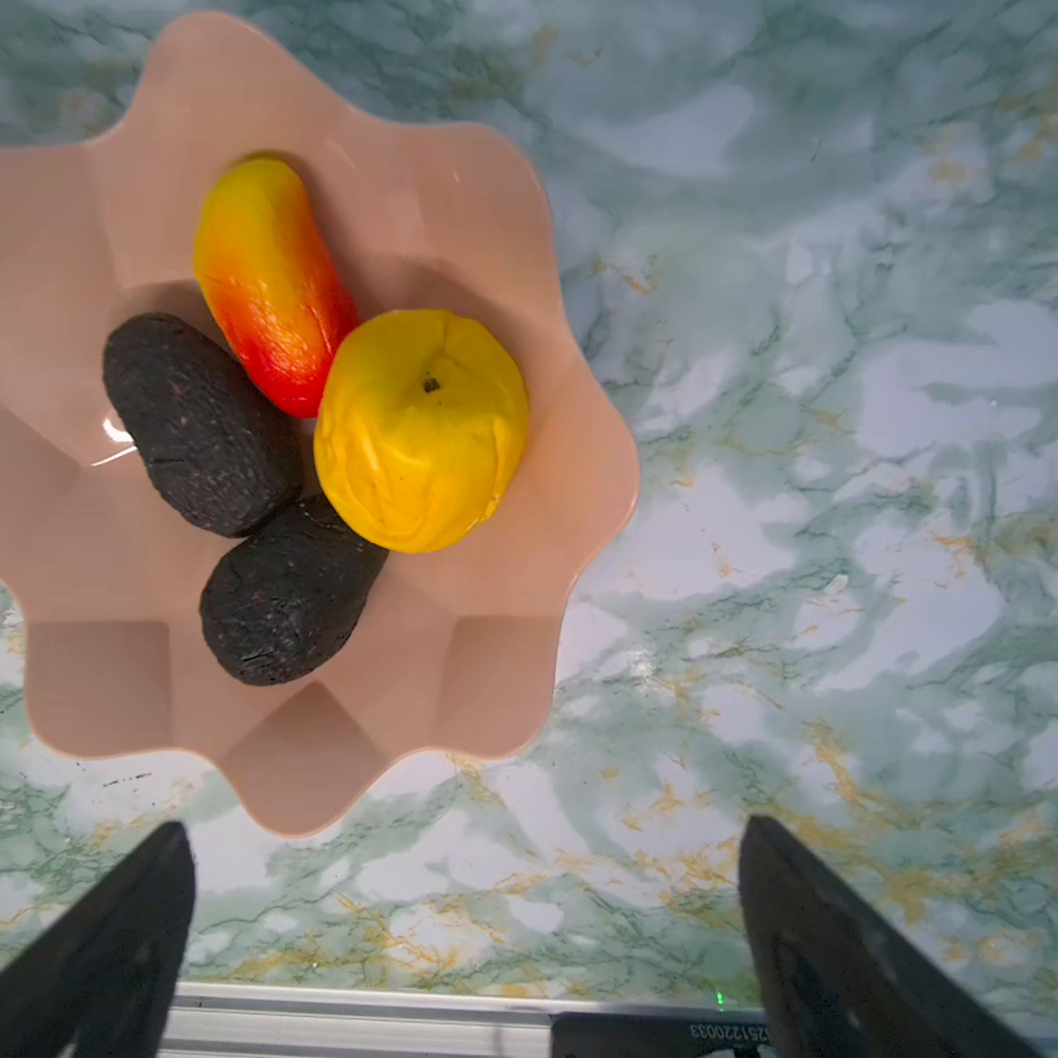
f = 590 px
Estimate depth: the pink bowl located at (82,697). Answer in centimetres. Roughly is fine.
23 centimetres.

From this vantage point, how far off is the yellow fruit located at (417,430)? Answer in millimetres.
175 millimetres.

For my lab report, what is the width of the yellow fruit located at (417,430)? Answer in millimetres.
65 millimetres.

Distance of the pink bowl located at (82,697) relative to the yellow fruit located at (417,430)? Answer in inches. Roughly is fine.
7 inches.

